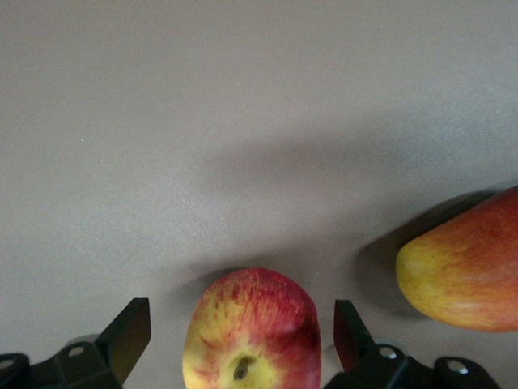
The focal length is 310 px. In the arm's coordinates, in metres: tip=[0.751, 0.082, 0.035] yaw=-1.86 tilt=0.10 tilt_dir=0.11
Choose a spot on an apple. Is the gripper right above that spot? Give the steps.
Apple: at (254, 331)
Spot straight below the gripper: (241, 316)
Offset right in the image ≈ 0.009 m
Offset up in the image ≈ 0.003 m
Image right, in the arm's axes = (cos(yaw), sin(yaw)) = (cos(-1.86), sin(-1.86)) = (-0.285, -0.958)
Image up, in the arm's axes = (-sin(yaw), cos(yaw)) = (0.958, -0.285)
Move = offset right × image right + offset up × image up = 0.009 × (-0.285, -0.958) + 0.003 × (0.958, -0.285) = (0.000, -0.009) m
Goal = tip + move = (0.751, 0.082) + (0.000, -0.009) = (0.751, 0.073) m
Distance to move = √(0.000² + (-0.009)²) = 0.009 m
Lined up (within 0.02 m)? 0.009 < 0.02, so yes
